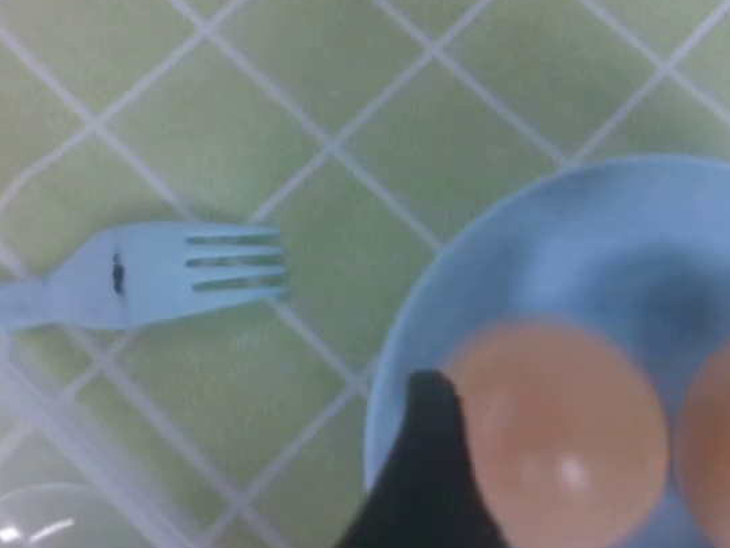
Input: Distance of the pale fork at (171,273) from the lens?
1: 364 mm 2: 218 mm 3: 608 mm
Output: 2
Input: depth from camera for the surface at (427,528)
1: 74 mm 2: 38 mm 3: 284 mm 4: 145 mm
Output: 1
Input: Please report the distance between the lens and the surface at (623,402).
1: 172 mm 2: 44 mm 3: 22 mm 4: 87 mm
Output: 1
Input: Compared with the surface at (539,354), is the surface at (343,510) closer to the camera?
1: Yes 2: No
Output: 2
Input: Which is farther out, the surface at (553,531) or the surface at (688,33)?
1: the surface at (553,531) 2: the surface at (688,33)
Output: 2
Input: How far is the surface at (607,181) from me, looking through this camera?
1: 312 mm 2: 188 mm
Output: 2
